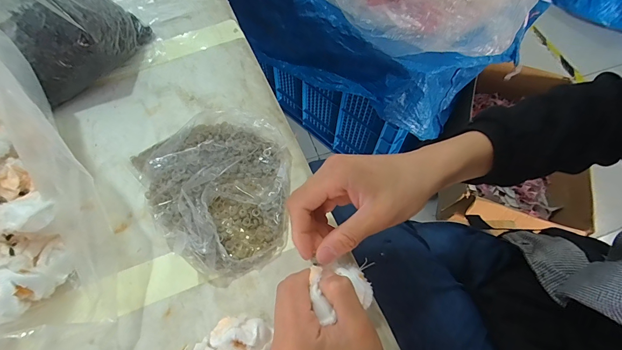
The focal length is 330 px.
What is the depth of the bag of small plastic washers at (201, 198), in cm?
36.1
